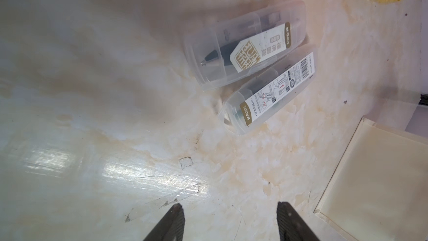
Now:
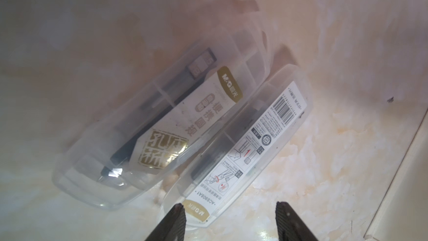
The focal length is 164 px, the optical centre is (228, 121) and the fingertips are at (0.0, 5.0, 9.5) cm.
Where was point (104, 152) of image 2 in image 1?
[218, 42]
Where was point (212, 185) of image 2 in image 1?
[259, 99]
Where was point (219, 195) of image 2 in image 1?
[260, 110]
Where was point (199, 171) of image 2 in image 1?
[253, 87]
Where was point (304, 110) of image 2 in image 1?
[312, 75]
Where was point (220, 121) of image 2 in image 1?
[276, 56]
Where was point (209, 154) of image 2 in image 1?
[260, 79]
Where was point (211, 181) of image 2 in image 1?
[260, 96]
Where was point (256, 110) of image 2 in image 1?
[291, 61]
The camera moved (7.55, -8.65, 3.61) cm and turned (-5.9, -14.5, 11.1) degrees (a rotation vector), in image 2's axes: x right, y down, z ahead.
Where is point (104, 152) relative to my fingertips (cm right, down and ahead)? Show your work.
Match in image 1: (218, 42)
Lens distortion: small
Corrected for the turn = (218, 42) rotated by (5.9, 14.5, -11.1) degrees = (242, 19)
Shift in x = 242 - 104 = 138 px
Pixels from centre = 242 - 228 = 14 px
Depth = (focal length * move right - pixels from centre * move ahead) / shift = (164 * 7.55 - 14 * 3.61) / 138 = (1238.2 - 50.54) / 138 = 1187.66 / 138 = 8.6 cm
Right of the camera = (x - centre x) * depth / focal length = (104 - 228) * 8.6 / 164 = -6.5 cm
Down from the camera = (y - centre y) * depth / focal length = (152 - 121) * 8.6 / 164 = 1.6 cm
From the fingertips = (right, down, depth) - fingertips = (-6.5, 1.6, 8.6) - (0.0, 5.0, 9.5) = (-6.5, -3.4, -0.9) cm
Would the fingertips close on that exact spot? no
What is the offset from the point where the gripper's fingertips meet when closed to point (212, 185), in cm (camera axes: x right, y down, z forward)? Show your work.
Match in image 1: (259, 99)
Lens distortion: small
Corrected for the turn = (259, 99) rotated by (5.9, 14.5, -11.1) degrees = (299, 68)
Shift in y = 68 - 185 = -117 px
Pixels from centre = 68 - 121 = -53 px
Depth = (focal length * move down - pixels from centre * move ahead) / shift = (164 * (-8.65) - (-53) * 3.61) / (-117) = (-1418.6 - (-191.33)) / (-117) = -1227.27 / (-117) = 10.5 cm
Right of the camera ~ -1.0 cm
Down from the camera ~ 3.8 cm
From the fingertips = (right, down, depth) - fingertips = (-1.0, 3.8, 10.5) - (0.0, 5.0, 9.5) = (-1.0, -1.2, 1.0) cm
Would the fingertips close on that exact spot? maybe
